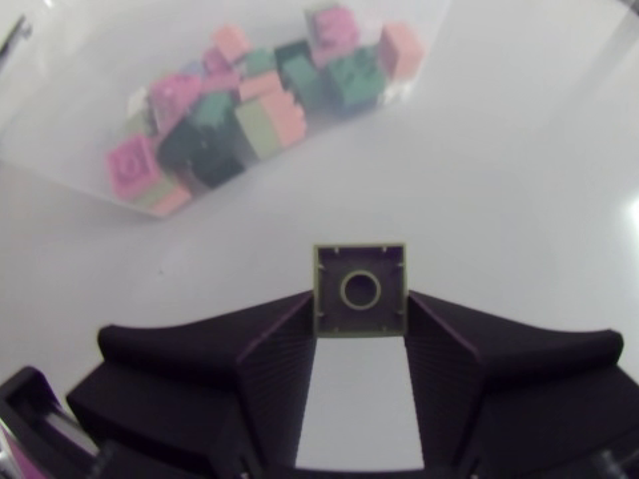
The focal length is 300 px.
**is the brick @ (361, 268) thinner than 1 cm across**
No

